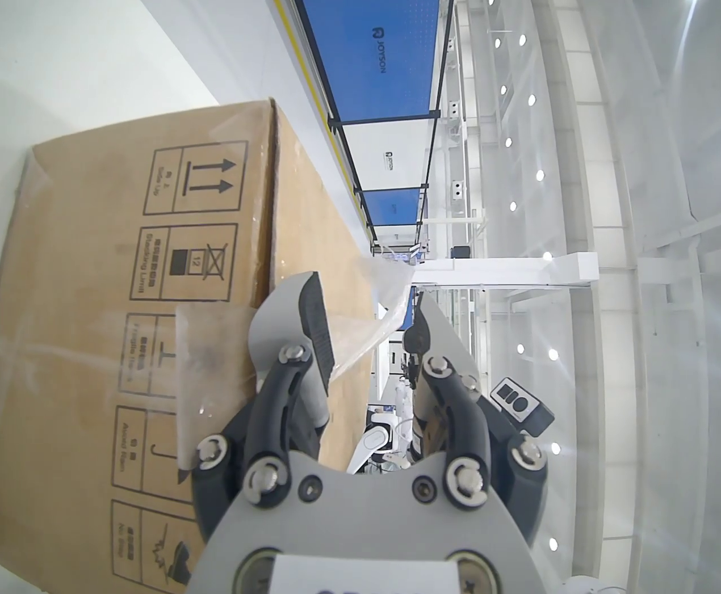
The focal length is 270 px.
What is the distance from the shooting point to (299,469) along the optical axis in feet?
0.203

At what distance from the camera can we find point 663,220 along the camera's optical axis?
4578 millimetres

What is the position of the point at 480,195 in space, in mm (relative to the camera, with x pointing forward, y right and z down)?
(7669, 3434, -2928)

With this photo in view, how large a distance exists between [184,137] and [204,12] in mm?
1556

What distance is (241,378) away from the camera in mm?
95

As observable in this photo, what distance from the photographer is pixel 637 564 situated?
3848 mm

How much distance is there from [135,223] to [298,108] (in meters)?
2.460

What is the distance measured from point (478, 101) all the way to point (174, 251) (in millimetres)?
9950

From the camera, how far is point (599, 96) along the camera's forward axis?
6155 millimetres

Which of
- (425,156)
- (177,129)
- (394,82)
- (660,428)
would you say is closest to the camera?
(177,129)

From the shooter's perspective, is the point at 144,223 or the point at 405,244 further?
the point at 405,244

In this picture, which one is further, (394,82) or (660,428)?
(660,428)

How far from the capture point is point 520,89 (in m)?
7.226

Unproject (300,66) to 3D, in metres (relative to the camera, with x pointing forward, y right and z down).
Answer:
(2.029, -0.471, -1.775)

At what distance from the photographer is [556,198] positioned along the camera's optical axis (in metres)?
6.859

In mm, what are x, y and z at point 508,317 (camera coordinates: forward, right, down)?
(7842, 4376, 605)

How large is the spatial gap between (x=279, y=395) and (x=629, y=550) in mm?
8007

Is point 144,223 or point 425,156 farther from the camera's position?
point 425,156

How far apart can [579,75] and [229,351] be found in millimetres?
10235

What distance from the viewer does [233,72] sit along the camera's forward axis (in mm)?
1282

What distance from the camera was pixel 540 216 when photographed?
705.4 centimetres

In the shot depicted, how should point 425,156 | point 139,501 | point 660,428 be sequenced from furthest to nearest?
1. point 660,428
2. point 425,156
3. point 139,501

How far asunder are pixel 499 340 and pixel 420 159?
6318mm
